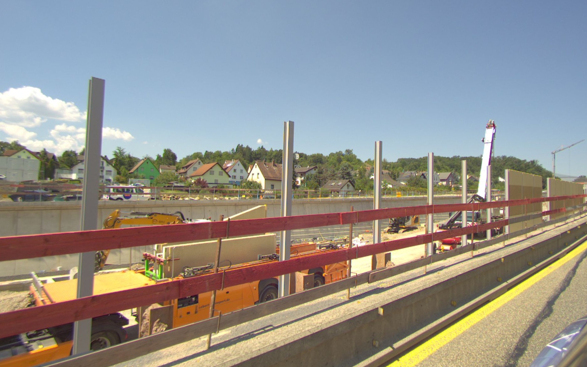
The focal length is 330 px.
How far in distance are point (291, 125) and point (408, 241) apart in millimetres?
27793

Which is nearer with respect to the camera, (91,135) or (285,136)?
(91,135)

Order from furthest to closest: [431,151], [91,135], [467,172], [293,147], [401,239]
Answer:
1. [401,239]
2. [467,172]
3. [431,151]
4. [293,147]
5. [91,135]

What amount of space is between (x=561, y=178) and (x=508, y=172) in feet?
88.4

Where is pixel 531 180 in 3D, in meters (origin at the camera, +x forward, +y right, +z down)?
(32.22, 23.17, -0.28)

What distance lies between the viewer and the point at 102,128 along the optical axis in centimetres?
620

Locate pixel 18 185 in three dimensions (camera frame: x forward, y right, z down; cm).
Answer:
(2159, -1805, 13)

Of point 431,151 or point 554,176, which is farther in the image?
point 554,176

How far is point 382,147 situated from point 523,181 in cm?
2421

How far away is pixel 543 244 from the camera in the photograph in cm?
611

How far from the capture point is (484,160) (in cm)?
4167

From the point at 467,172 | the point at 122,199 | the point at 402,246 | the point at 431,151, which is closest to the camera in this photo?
the point at 431,151

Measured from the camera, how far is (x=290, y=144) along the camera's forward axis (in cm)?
959

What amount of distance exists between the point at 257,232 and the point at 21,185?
58.8 feet

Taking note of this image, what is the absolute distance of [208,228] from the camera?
13.0 m

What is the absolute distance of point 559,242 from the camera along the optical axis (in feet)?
23.2

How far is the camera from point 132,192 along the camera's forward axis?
26.6 metres

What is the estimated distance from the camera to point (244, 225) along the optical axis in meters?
14.2

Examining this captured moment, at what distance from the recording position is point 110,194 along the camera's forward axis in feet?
97.4

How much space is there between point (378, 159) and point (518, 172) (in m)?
22.4

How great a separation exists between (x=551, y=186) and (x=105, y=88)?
164ft

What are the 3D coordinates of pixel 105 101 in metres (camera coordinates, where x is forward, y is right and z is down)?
(6.19, -3.54, -1.47)

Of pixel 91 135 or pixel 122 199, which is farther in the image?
pixel 122 199
